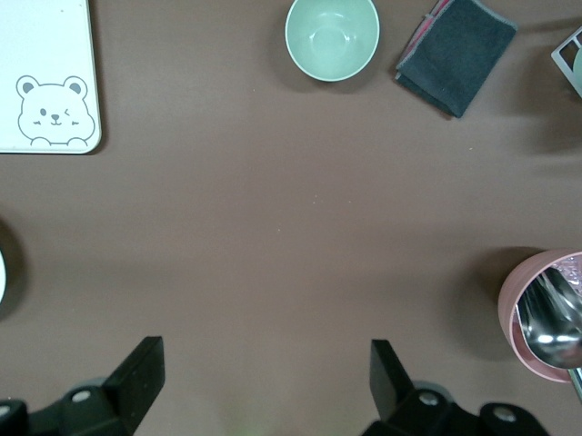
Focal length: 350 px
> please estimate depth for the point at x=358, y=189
53.2 centimeters.
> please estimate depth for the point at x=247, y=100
51.0 centimeters.
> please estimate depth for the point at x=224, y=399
61.1 centimeters.
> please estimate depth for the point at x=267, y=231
54.9 centimeters.
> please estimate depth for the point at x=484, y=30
46.9 centimeters.
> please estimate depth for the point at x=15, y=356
60.7 centimeters.
